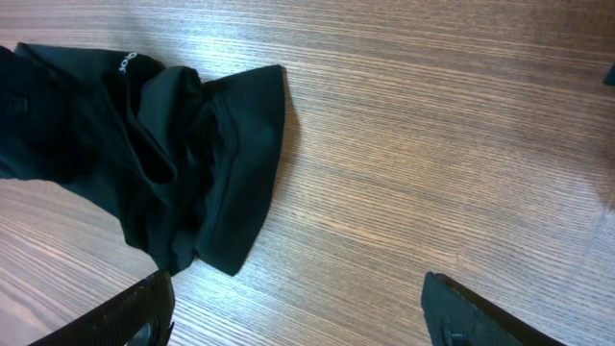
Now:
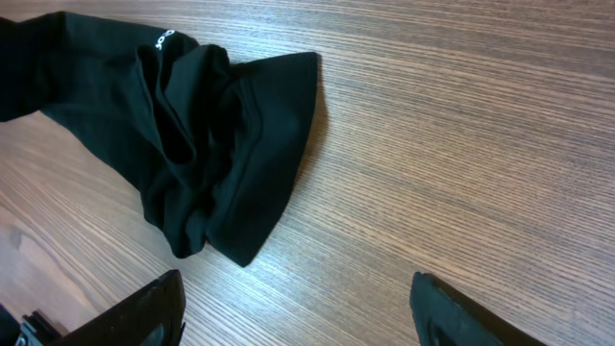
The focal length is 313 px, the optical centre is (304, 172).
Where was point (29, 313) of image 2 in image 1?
out of view
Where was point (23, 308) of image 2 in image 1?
out of view
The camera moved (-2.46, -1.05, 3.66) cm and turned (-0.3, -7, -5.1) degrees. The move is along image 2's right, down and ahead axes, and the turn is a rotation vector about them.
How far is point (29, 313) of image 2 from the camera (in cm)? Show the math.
Same point in image 1: out of view, so can't triangulate
Depth by eye ≈ 52.8 cm
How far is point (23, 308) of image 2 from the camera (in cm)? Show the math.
Same point in image 1: out of view, so can't triangulate
Depth by eye ≈ 53.7 cm
